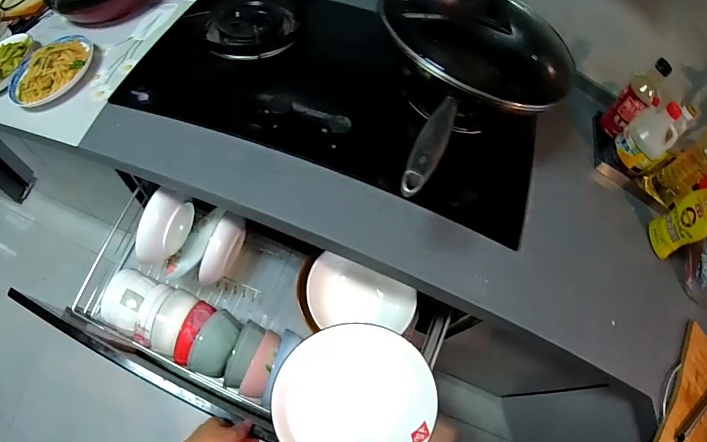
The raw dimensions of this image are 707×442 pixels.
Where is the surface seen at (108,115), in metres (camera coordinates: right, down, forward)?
(-0.426, -0.211, 0.626)

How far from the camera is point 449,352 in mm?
1252

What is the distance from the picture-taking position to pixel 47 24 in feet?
2.465

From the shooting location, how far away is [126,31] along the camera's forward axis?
73.3 centimetres

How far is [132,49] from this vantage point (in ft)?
2.312

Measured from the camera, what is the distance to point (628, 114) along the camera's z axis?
0.655 m

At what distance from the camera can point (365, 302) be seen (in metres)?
0.775

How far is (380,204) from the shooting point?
0.605 meters

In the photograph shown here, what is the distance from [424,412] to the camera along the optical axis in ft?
1.513

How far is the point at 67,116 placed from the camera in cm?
62.2
